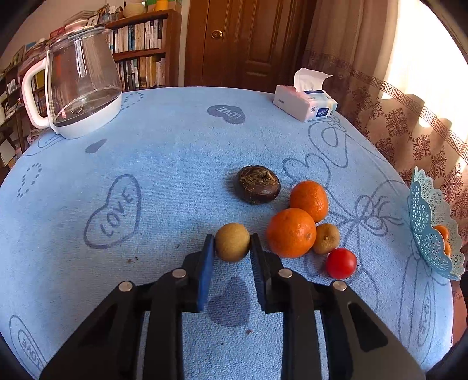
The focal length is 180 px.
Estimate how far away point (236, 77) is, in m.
1.083
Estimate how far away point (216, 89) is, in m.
0.362
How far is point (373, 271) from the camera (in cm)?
12.6
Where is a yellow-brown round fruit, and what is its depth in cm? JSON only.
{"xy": [233, 236], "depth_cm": 11.0}
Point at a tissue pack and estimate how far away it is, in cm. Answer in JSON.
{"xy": [304, 100], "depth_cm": 28.3}
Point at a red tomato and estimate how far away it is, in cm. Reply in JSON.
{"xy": [342, 263], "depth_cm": 11.2}
